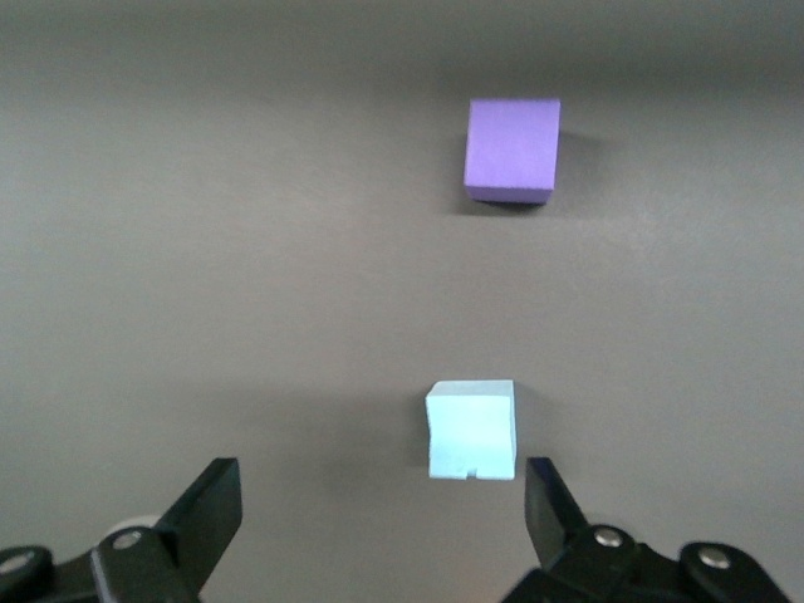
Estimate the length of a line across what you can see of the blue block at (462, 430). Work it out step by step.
Physical span ≈ 5.8 cm
Opposite edges: (430, 431), (514, 429)
Apparent span = sqrt((514 - 430)^2 + (431 - 429)^2) = 84 px
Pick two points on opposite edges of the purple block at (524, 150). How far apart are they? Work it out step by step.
Physical span ≈ 6.2 cm
Opposite edges: (467, 147), (556, 152)
Apparent span = sqrt((556 - 467)^2 + (152 - 147)^2) = 89 px
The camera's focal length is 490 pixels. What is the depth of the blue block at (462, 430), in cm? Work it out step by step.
Distance = focal length * physical span / apparent span = 490 * 5.8 / 84 = 33.8 cm
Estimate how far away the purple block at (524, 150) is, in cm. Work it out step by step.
Distance = focal length * physical span / apparent span = 490 * 6.2 / 89 = 34.1 cm
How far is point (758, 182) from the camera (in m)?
0.354
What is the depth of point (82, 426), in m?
0.485
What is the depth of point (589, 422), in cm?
38.4
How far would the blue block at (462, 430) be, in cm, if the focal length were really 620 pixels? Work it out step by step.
Distance = focal length * physical span / apparent span = 620 * 5.8 / 84 = 42.8 cm
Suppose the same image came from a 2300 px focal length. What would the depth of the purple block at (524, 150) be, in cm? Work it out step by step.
Distance = focal length * physical span / apparent span = 2300 * 6.2 / 89 = 160.2 cm
